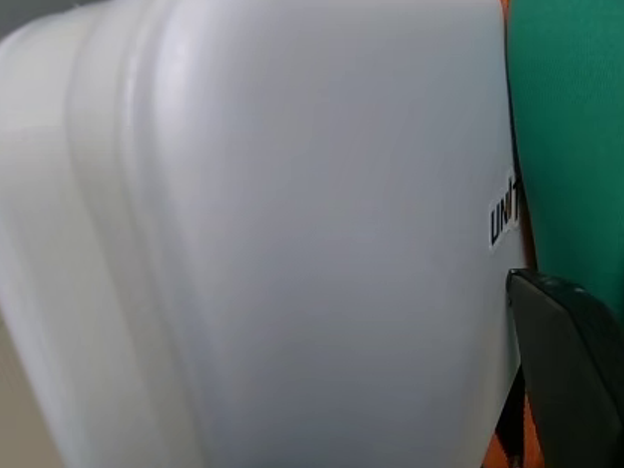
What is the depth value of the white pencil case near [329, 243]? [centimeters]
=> roughly 7.7 centimeters
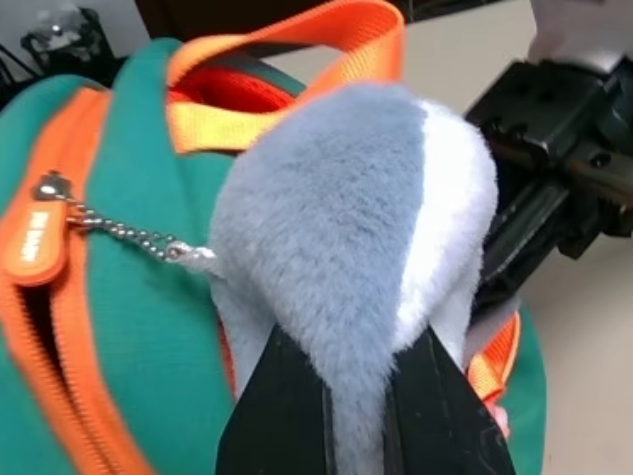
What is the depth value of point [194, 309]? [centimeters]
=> roughly 16.6 centimeters
